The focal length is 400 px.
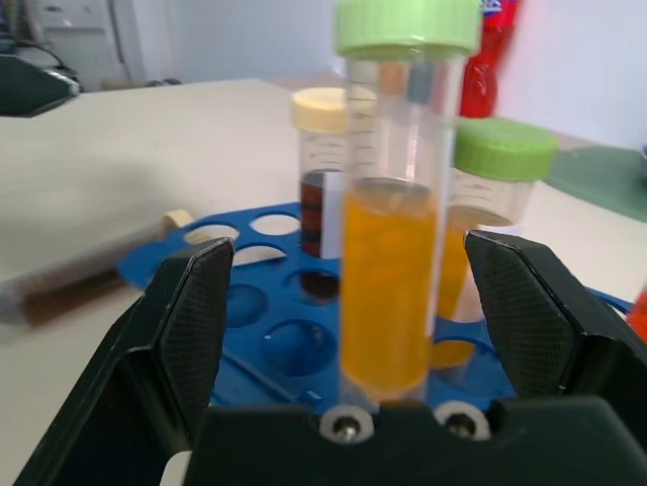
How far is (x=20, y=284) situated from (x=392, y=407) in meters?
0.23

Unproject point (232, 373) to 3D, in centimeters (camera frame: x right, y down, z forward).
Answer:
(-3.1, 4.6, 14.0)

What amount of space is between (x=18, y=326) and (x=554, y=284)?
24.1cm

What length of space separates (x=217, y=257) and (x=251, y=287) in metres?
0.09

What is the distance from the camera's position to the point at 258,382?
0.443ft

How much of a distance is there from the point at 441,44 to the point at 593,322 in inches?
2.31

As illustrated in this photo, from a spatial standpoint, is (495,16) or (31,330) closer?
(31,330)

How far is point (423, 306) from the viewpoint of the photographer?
107mm

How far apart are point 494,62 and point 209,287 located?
63.2 cm

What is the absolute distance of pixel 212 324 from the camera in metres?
0.08

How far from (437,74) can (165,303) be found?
70 mm

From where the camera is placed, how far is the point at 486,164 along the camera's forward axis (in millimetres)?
129

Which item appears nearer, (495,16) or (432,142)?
(432,142)

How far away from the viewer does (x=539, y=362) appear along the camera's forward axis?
69 mm

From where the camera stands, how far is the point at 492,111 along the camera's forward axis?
2.058ft

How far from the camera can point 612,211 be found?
363mm

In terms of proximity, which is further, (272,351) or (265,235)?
(265,235)

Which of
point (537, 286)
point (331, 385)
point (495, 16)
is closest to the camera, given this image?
point (537, 286)

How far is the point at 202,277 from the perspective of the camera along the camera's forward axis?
0.262ft

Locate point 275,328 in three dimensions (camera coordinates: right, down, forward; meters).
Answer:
(-0.017, 0.034, 0.157)

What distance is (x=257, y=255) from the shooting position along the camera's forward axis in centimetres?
20.8

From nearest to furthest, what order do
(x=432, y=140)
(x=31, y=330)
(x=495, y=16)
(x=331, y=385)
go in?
(x=432, y=140) < (x=331, y=385) < (x=31, y=330) < (x=495, y=16)

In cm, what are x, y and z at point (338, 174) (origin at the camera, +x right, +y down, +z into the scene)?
(0.8, -3.0, 17.4)
